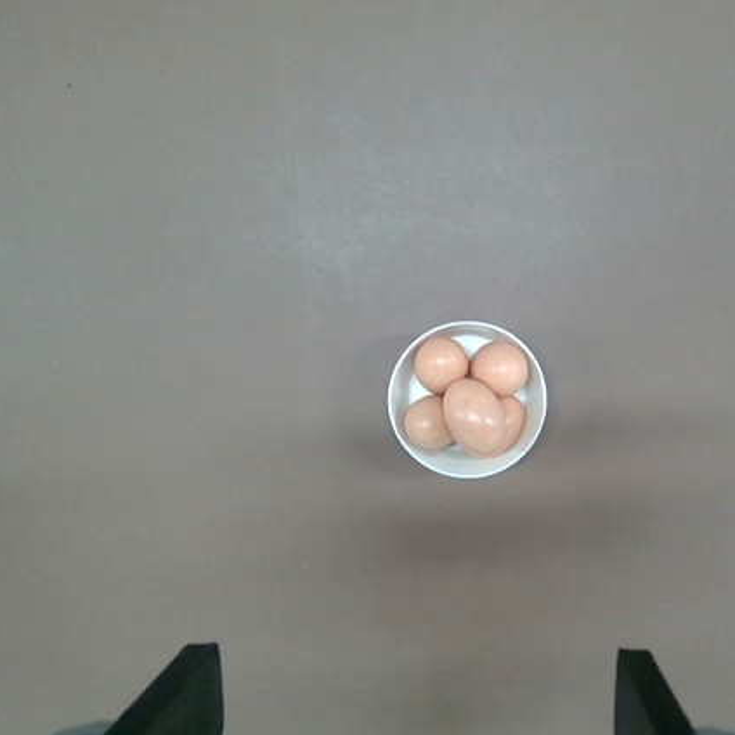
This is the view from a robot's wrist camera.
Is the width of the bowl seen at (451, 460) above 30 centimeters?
Nope.
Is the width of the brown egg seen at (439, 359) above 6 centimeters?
Nope.
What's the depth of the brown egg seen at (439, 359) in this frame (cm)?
It's roughly 49.4 centimeters from the lens.
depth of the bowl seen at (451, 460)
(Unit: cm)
Depth: 52.4 centimeters.
